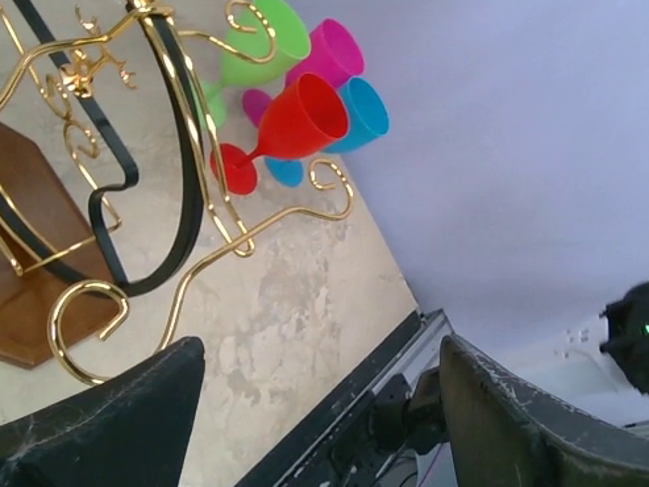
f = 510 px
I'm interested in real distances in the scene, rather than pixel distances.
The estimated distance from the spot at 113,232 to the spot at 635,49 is 66 centimeters.
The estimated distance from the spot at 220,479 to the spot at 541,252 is 57 centimeters.
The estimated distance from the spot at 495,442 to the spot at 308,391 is 57 centimeters.
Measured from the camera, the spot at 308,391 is 64 centimeters away.
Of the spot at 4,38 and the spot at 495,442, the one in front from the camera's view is the spot at 495,442.
